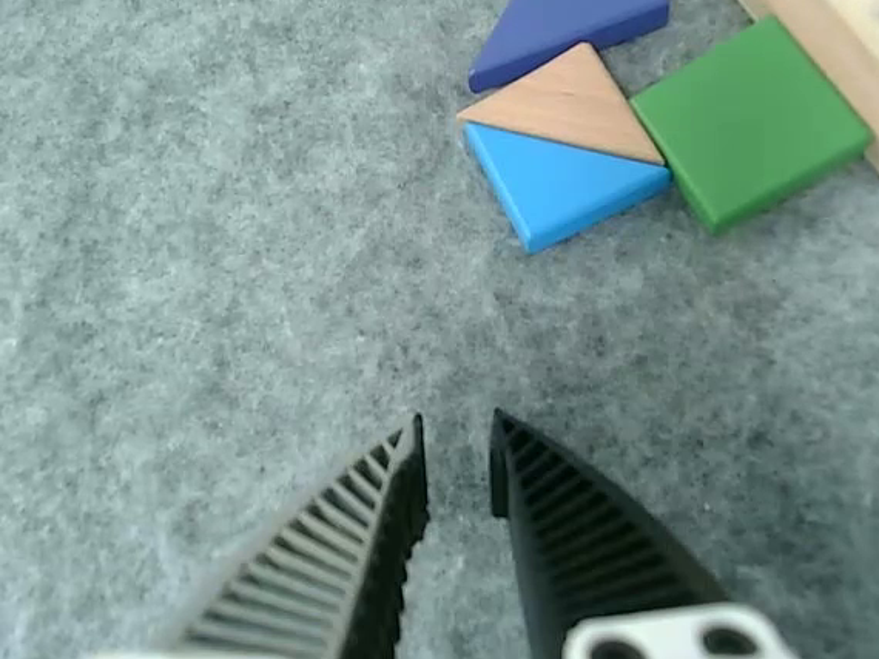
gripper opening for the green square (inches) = 1.4
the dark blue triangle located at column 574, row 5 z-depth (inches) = 6.3
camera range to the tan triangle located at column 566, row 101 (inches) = 6.1
